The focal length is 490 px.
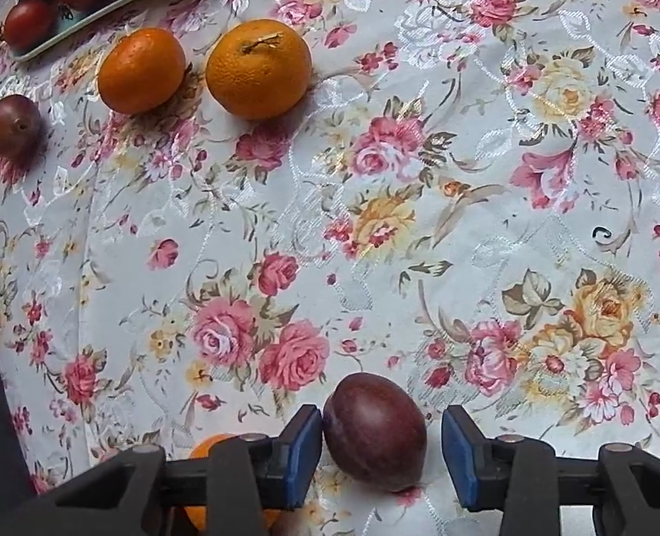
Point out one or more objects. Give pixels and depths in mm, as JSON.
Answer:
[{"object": "dark purple plum", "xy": [376, 430], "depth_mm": 126}]

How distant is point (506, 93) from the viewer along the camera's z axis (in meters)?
0.176

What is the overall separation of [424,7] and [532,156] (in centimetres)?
8.3

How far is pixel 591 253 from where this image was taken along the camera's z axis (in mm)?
160

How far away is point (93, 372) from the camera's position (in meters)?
0.201

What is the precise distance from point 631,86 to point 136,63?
20.6 cm

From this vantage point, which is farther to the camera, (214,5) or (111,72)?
(214,5)

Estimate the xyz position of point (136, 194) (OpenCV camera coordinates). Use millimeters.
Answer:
(-88, -34, 209)

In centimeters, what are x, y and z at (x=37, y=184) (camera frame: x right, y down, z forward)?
(-15.9, -4.6, 22.9)

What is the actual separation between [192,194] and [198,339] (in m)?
0.061

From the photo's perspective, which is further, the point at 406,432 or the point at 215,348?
the point at 215,348

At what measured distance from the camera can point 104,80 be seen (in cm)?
19.2

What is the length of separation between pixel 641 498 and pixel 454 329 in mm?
110

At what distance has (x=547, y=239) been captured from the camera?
164 millimetres

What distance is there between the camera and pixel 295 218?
0.616ft

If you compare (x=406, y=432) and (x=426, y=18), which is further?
(x=426, y=18)

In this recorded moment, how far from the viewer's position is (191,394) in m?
0.188

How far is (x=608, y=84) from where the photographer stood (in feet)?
0.544
